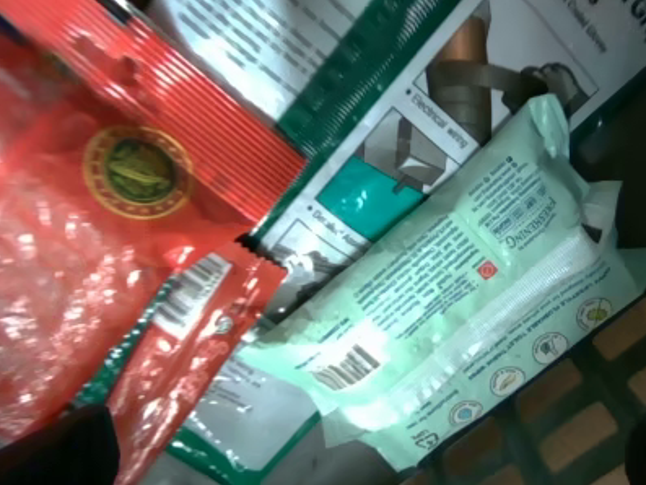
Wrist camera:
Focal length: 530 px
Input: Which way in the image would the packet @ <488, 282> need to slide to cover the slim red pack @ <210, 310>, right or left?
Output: left
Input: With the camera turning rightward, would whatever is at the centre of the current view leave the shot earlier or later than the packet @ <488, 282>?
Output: earlier
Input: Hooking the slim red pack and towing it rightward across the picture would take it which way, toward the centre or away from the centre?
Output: toward the centre
